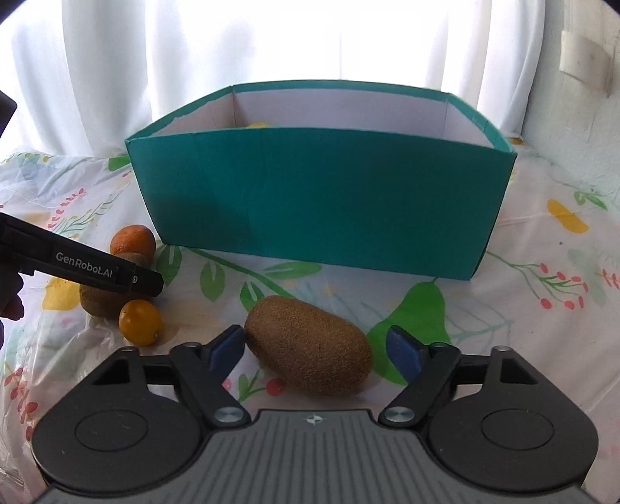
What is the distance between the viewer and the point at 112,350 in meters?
0.165

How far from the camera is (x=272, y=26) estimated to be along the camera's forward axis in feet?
1.056

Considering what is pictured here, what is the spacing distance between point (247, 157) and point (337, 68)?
33.0 centimetres

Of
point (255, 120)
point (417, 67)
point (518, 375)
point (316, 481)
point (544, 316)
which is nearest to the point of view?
point (316, 481)

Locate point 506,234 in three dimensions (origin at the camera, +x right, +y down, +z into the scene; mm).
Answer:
(195, -26, 245)

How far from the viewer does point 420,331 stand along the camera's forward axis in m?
0.177

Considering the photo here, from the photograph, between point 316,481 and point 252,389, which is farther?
point 252,389

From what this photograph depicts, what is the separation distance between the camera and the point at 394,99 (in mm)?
297

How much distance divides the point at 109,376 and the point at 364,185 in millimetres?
159

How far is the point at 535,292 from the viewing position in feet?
0.628

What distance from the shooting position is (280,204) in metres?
0.191

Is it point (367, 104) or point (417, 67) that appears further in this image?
point (417, 67)

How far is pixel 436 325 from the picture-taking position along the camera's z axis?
179mm

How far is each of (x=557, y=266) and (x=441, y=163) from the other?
0.189 m

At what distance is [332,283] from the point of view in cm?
21.0

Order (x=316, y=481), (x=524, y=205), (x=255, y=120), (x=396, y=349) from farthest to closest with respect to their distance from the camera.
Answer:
1. (x=255, y=120)
2. (x=524, y=205)
3. (x=396, y=349)
4. (x=316, y=481)

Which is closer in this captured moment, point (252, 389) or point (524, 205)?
point (252, 389)

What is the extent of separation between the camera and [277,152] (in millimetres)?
164

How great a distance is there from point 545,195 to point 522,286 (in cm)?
21.7

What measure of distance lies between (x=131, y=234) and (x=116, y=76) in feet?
1.088

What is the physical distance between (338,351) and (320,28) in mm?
438

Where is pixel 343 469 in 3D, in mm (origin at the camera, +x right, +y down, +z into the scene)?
(5, 37, 41)

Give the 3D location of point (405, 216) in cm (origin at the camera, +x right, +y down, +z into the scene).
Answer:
(5.9, -2.8, 17.8)
